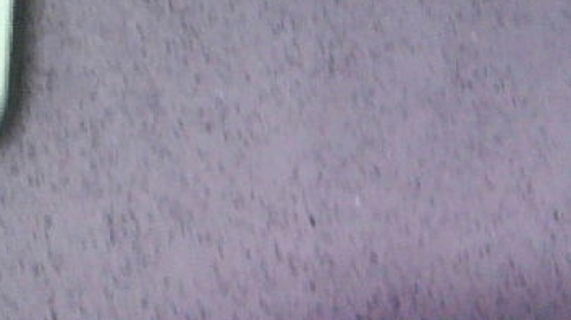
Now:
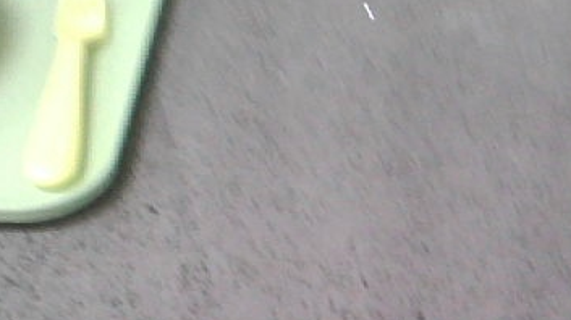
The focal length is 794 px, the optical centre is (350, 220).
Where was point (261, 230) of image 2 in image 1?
[191, 158]
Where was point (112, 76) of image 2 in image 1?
out of view
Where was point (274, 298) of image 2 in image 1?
[213, 247]
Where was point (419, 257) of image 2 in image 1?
[369, 181]
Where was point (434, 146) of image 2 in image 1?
[381, 24]
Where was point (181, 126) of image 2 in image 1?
[83, 15]
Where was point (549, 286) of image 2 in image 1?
[507, 207]
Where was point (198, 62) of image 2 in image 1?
out of view
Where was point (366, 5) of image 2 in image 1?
out of view
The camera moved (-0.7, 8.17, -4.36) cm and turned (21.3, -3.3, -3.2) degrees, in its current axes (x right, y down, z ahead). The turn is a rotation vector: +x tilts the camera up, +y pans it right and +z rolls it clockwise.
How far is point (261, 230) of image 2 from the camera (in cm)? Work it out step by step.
In image 1: (191, 158)
Lens distortion: small
Corrected for the turn = (191, 158) rotated by (-21.3, 3.3, 3.2) degrees = (229, 451)
Disparity in y = 451 − 230 = 221 px
Pixels from centre = 451 − 220 = 231 px
Depth = (focal length × move down − pixels from centre × move ahead) ÷ disparity = (794 × 8.17 − 231 × (-4.36)) ÷ 221 = (6486.98 − (-1007.16)) ÷ 221 = 7494.14 ÷ 221 = 33.9 cm
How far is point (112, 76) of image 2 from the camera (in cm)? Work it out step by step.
In image 1: out of view, so can't triangulate
Estimated depth ≈ 40.8 cm
